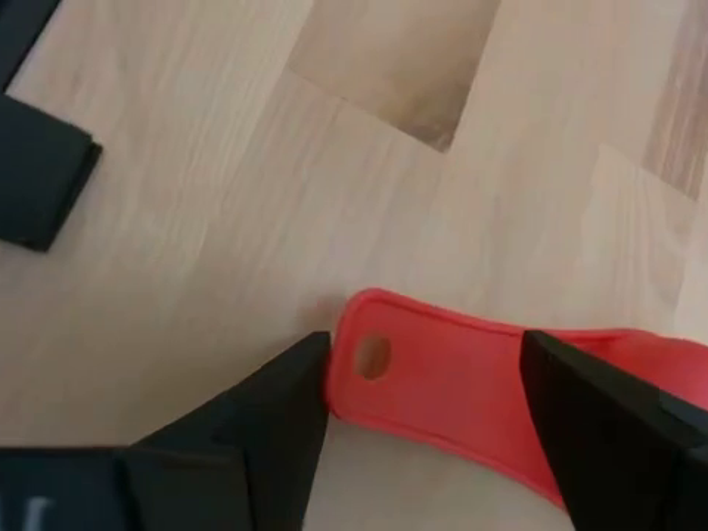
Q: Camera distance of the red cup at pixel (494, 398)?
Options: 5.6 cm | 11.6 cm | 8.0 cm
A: 11.6 cm
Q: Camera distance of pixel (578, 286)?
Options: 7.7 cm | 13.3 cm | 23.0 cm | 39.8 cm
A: 13.3 cm
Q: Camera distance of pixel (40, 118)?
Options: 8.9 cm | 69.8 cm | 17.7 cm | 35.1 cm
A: 8.9 cm
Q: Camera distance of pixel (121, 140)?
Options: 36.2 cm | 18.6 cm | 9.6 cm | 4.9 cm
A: 9.6 cm
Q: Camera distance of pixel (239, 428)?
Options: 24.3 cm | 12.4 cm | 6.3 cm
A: 6.3 cm
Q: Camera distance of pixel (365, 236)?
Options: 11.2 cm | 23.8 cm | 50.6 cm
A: 11.2 cm
